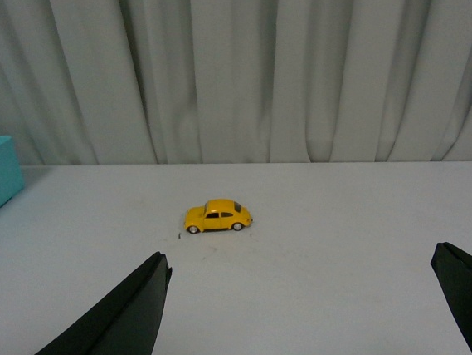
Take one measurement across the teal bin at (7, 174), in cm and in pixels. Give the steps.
Physical span ≈ 11.4 cm
Opposite edges: (9, 136), (9, 199)
Span in pixels = 199 - 136 = 63 px
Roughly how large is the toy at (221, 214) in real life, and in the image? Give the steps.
Physical span ≈ 9.5 cm
Opposite edges: (185, 217), (249, 213)
Span in pixels = sqrt((249 - 185)^2 + (217 - 213)^2) = 64 px
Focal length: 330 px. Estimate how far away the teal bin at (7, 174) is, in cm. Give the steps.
Distance from the camera = focal length * physical span / span in pixels = 330 * 11.4 / 63 = 59.7 cm
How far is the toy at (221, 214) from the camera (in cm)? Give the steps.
Distance from the camera = focal length * physical span / span in pixels = 330 * 9.5 / 64 = 49.0 cm
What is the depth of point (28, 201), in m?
0.579
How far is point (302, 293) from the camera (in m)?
0.408
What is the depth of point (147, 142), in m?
0.643
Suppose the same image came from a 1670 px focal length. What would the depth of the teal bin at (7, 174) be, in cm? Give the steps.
Distance from the camera = focal length * physical span / span in pixels = 1670 * 11.4 / 63 = 302.2 cm
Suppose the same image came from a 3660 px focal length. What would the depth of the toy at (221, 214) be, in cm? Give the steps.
Distance from the camera = focal length * physical span / span in pixels = 3660 * 9.5 / 64 = 543.3 cm
